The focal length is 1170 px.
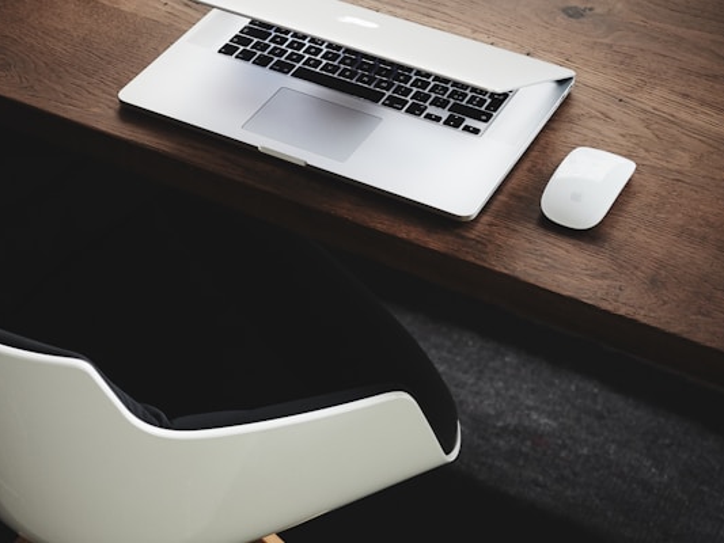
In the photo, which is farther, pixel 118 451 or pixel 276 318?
pixel 276 318

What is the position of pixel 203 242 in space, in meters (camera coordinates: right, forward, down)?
(-0.18, 1.33, -0.03)

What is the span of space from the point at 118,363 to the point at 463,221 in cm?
41

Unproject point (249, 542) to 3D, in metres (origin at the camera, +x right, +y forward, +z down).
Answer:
(-0.11, 1.13, 0.26)

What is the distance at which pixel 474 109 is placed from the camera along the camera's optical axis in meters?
1.15

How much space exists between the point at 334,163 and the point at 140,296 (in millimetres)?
324

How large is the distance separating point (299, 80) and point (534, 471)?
80 cm

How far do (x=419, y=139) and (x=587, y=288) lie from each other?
0.74 feet

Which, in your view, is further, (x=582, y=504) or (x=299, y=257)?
(x=582, y=504)

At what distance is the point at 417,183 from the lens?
107 centimetres

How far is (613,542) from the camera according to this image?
5.43 feet

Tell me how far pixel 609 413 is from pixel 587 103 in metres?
0.74

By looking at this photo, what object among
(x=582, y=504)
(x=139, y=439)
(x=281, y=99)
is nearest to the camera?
(x=139, y=439)

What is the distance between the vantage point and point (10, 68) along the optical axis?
1207 mm

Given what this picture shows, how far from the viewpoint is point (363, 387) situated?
1.09 meters

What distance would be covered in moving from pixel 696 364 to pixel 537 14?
490 millimetres

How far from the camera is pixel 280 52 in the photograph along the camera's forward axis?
4.00ft

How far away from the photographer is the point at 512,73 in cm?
107

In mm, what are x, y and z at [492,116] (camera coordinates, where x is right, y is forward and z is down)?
(126, 1141, -151)

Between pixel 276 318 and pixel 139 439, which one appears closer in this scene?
pixel 139 439

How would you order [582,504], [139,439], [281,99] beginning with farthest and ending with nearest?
[582,504] > [281,99] > [139,439]

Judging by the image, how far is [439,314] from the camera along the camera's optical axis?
6.36 ft

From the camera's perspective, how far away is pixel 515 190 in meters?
1.09
